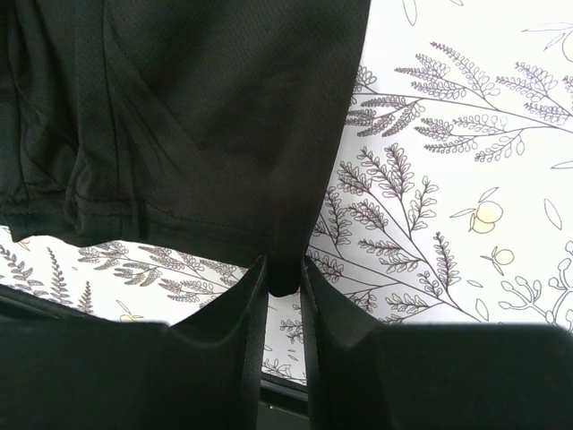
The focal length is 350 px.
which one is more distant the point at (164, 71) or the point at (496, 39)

the point at (164, 71)

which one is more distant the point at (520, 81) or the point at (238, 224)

the point at (238, 224)

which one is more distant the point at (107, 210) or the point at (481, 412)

the point at (107, 210)

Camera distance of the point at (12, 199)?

about 14.9 cm

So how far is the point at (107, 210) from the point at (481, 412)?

about 15.7 cm

